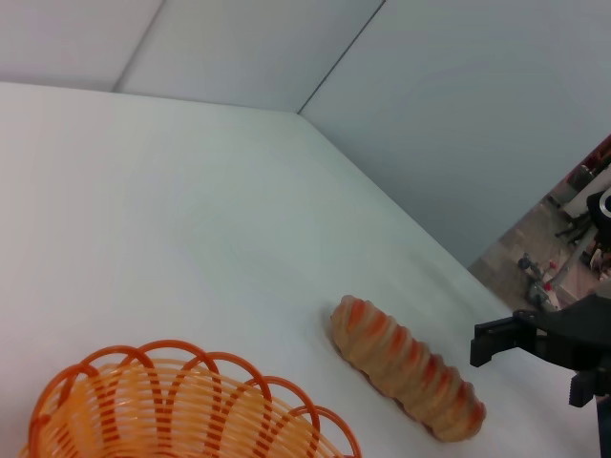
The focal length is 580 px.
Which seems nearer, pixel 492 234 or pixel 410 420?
pixel 410 420

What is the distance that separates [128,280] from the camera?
0.354 m

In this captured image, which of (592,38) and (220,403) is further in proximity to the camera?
(592,38)

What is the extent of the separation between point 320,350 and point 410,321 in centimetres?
16.4

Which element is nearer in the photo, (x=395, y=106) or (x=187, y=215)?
(x=187, y=215)

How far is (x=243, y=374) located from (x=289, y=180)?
328mm

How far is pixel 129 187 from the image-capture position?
1.422 feet

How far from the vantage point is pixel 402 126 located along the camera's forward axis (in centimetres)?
83.0

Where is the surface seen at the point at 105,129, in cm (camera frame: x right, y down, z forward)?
(-15.8, -8.4, 47.7)

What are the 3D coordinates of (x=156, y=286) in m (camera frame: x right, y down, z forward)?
(-0.090, 0.035, 0.366)

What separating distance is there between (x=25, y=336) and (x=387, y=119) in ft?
2.129

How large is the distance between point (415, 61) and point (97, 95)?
1.501 ft

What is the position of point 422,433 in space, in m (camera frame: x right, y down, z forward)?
(0.090, 0.148, 0.428)

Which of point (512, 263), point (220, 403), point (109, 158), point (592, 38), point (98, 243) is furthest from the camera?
point (512, 263)

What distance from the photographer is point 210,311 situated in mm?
381

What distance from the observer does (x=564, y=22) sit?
2.363 feet

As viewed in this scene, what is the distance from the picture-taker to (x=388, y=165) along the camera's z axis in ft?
2.792

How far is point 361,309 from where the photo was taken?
0.439 metres

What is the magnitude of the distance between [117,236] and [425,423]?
0.257m

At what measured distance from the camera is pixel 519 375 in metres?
0.632

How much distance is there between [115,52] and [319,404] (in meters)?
0.341

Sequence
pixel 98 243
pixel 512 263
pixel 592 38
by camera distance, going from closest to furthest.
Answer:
pixel 98 243, pixel 592 38, pixel 512 263

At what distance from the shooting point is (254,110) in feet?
2.489
